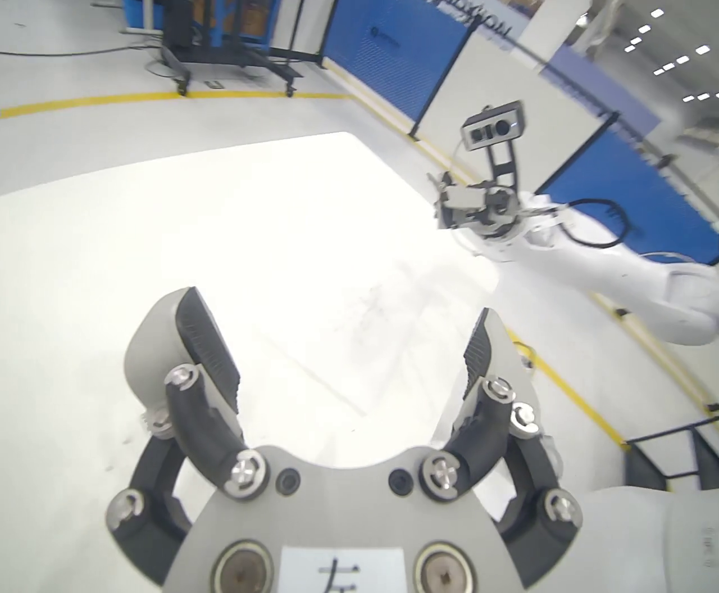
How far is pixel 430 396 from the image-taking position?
40.4cm

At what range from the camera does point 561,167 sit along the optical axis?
7.588 ft

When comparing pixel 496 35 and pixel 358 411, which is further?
pixel 496 35

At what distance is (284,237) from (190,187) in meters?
0.165

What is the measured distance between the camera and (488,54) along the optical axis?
7.127ft

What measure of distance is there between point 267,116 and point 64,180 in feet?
6.856

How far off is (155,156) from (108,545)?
67.53 inches

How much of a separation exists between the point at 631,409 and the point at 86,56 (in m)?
4.741

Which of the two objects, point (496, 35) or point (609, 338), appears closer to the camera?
point (496, 35)

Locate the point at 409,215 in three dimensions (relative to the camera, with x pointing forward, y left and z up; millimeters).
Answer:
(651, -146, 197)

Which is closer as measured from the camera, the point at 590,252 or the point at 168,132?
the point at 590,252

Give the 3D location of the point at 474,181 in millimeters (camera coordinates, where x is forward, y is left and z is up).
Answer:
(2804, -1326, 1224)

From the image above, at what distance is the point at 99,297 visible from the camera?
280 mm

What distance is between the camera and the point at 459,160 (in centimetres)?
278.4

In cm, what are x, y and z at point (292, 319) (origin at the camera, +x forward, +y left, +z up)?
(36.9, 7.8, -3.0)

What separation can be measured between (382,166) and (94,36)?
2751 millimetres

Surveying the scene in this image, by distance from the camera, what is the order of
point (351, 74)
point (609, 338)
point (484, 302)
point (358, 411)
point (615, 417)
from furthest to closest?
point (351, 74)
point (609, 338)
point (615, 417)
point (484, 302)
point (358, 411)

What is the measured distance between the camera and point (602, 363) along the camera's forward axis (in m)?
2.085

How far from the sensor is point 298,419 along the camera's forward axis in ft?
1.011

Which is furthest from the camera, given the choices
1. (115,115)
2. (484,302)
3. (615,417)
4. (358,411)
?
(615,417)

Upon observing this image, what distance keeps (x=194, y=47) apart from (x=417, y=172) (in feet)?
6.708

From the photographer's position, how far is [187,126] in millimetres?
1586

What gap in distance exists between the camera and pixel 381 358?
15.70 inches
